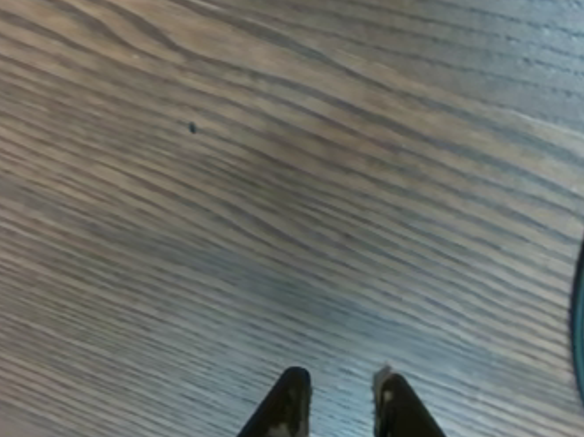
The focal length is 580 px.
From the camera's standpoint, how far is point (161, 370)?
0.204 meters

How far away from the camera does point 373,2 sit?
0.157m

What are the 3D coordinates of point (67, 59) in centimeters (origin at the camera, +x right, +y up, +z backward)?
(-6.8, 4.9, -18.1)

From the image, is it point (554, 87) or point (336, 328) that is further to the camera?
point (336, 328)

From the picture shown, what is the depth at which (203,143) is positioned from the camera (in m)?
0.179

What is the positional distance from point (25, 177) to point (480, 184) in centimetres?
14.5

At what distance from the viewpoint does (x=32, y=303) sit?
207mm

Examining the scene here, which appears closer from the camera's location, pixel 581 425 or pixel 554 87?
pixel 554 87

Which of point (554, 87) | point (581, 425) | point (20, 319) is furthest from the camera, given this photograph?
point (20, 319)

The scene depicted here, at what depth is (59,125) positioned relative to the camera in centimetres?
18.8

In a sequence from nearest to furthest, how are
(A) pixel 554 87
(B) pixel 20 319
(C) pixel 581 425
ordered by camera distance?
(A) pixel 554 87, (C) pixel 581 425, (B) pixel 20 319

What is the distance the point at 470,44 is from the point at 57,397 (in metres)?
0.185

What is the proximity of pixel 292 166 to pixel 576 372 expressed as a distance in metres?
0.109

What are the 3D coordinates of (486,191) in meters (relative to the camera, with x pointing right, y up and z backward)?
(0.057, 0.008, -0.164)

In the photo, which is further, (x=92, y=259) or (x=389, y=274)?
(x=92, y=259)

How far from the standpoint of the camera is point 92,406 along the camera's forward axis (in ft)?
0.702

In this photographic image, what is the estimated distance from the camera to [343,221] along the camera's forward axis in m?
0.176

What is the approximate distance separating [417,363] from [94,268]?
11.1 cm

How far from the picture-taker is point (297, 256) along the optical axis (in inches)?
7.17

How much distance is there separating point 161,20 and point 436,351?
132 millimetres

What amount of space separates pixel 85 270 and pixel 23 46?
7.4 cm

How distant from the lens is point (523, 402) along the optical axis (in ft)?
0.586

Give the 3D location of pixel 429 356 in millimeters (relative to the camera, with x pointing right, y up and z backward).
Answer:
(44, -44, -181)
